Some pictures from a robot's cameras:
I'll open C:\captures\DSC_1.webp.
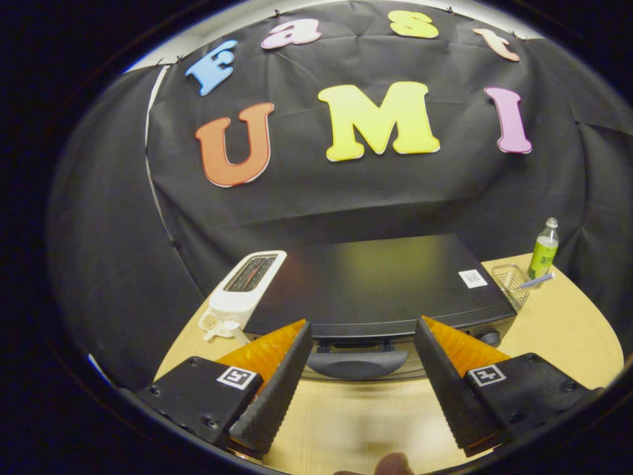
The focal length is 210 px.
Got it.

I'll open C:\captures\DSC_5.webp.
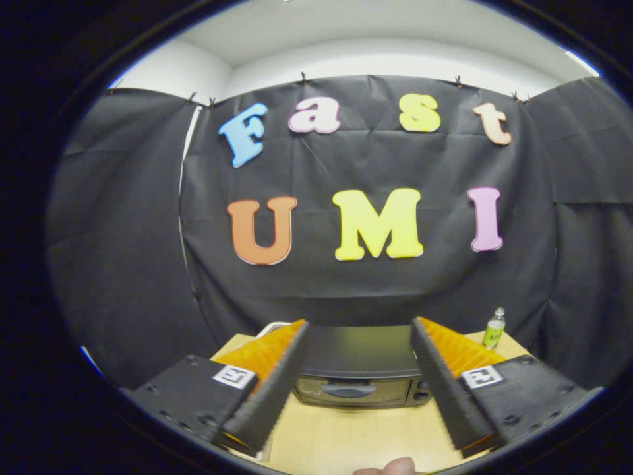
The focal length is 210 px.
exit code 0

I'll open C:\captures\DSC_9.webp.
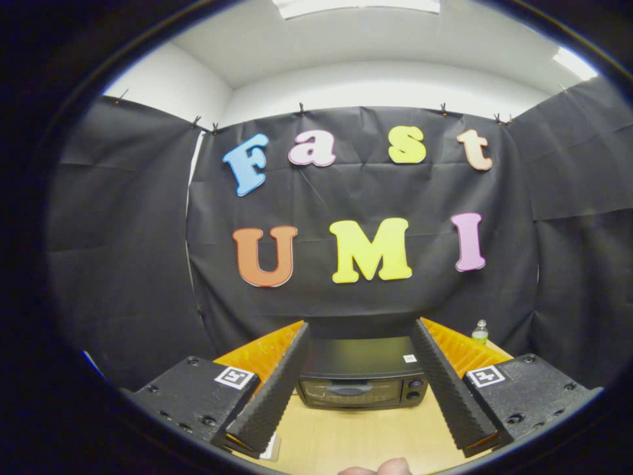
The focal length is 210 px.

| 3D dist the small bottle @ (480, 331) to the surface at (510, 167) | 1.021m |
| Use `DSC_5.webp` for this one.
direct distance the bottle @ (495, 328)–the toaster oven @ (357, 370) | 0.451m |
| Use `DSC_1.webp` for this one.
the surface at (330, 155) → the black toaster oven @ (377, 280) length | 0.466m |
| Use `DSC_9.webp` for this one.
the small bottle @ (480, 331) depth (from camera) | 0.498m |
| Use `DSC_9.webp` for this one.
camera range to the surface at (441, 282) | 0.785m |
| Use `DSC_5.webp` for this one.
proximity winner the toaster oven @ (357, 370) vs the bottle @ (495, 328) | the toaster oven |
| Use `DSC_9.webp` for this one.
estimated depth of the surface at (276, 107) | 1.075m |
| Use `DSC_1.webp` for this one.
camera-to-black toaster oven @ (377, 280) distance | 0.278m |
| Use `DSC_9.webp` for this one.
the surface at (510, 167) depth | 0.735m |
